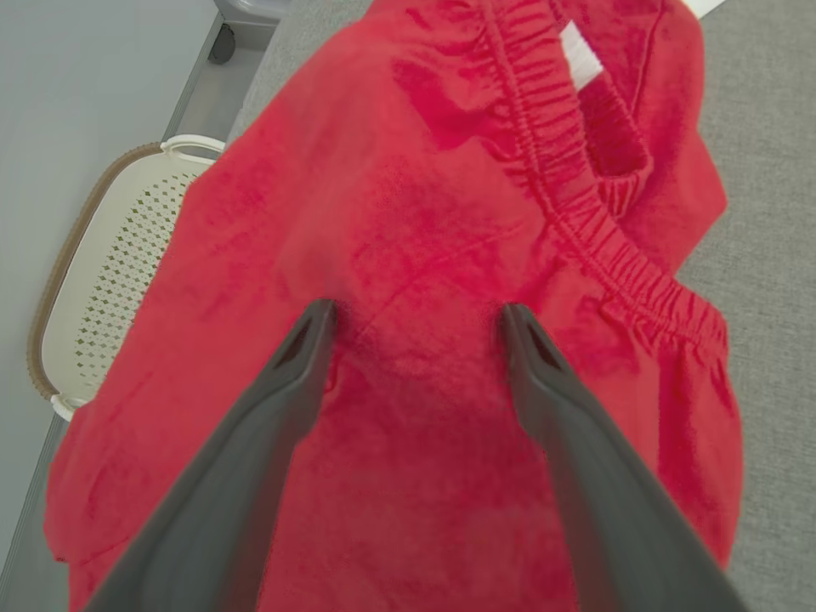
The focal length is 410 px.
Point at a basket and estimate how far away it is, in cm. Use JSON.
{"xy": [117, 240], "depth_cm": 48.7}
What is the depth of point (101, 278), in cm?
48.1
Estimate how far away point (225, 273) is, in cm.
13.3
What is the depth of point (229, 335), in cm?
12.7
